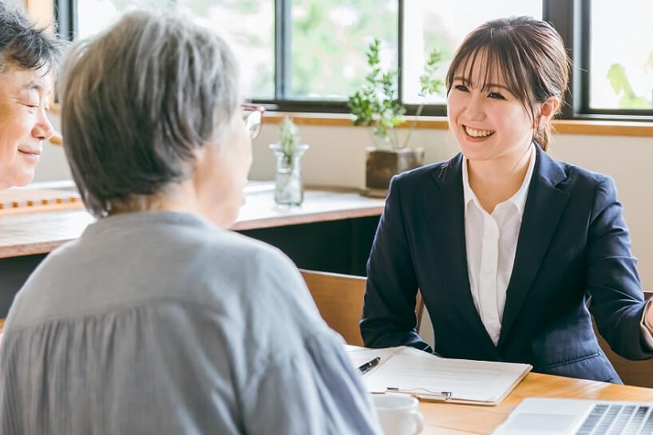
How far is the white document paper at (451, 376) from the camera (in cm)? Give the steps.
Edges: (348, 347), (529, 373)
Real size ≈ 30.3 cm
Size in the image = √((529 − 348)² + (373 − 347)²) = 183 px
Focal length ≈ 1080 px
Distance = focal length × real size ÷ size in the image = 1080 × 30.3 ÷ 183 = 178.8 cm
